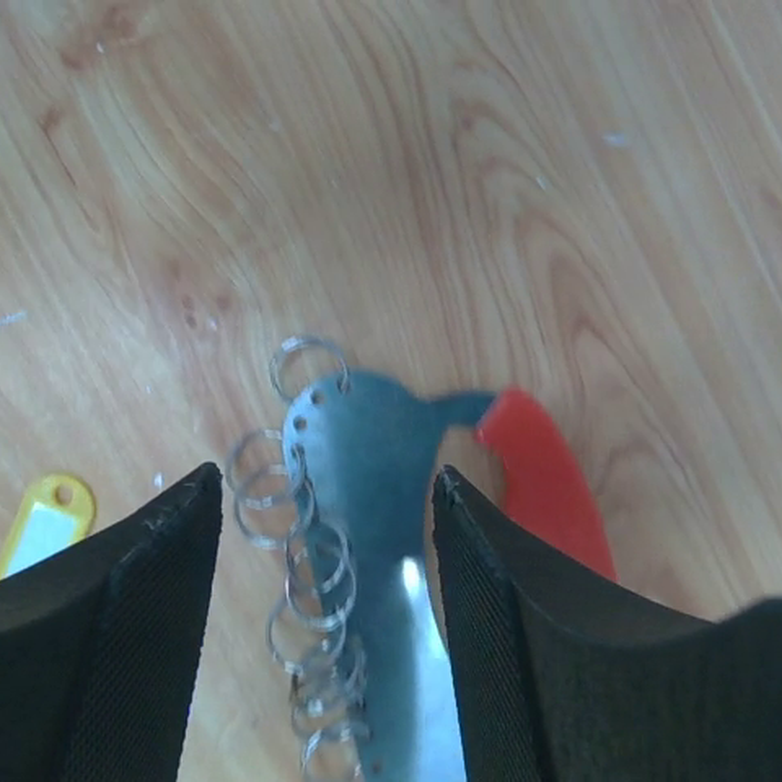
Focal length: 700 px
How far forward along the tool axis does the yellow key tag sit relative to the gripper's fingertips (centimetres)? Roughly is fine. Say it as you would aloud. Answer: Three centimetres
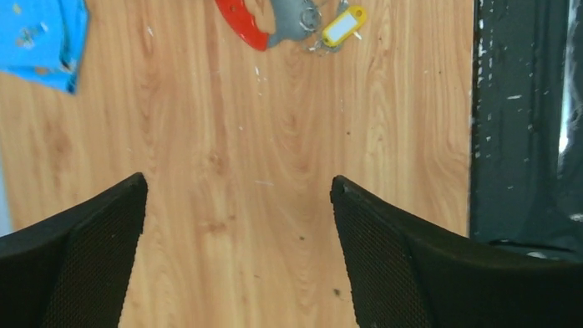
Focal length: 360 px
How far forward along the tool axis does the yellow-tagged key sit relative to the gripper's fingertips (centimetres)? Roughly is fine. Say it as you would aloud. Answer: Twenty-four centimetres
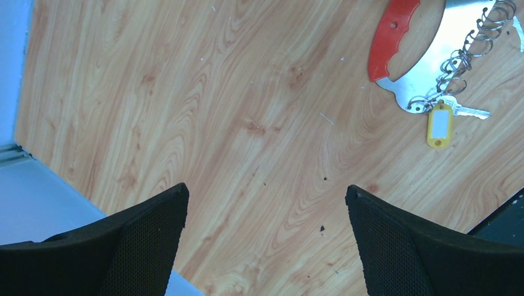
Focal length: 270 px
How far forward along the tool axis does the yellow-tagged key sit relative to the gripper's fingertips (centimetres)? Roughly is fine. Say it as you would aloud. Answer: Thirteen centimetres
